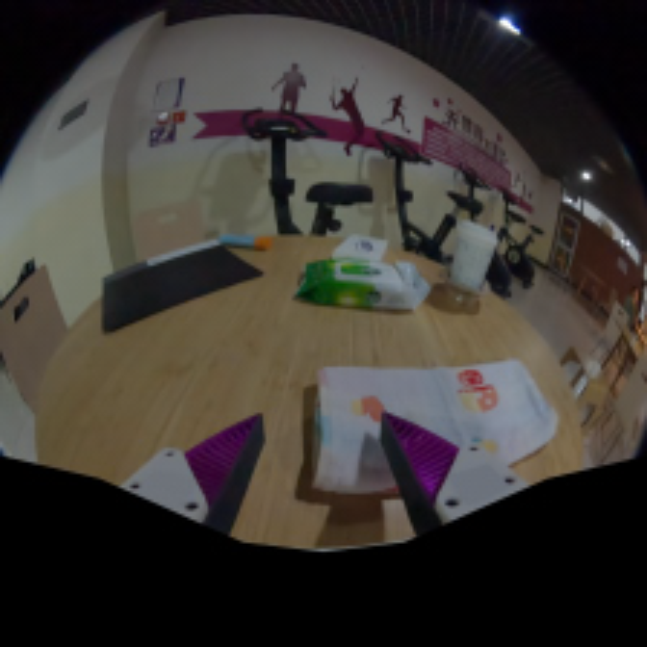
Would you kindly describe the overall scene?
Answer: A gripper with purple inner surfaces is positioned before a light wooden table that holds a folded white cloth, a green and white package, a pale cup and a dark flat item. Behind the table, exercise bikes stand along a wall decorated with silhouettes of people playing sports.
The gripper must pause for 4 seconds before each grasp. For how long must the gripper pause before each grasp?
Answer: The gripper must pause for 4 seconds before each grasp.
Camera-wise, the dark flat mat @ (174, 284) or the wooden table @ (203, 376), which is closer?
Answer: The wooden table
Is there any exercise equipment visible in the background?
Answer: Yes, exercise bikes are visible in the background.
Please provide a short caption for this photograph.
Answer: A robotic gripper faces a wooden table holding several everyday items in a room with exercise bikes.
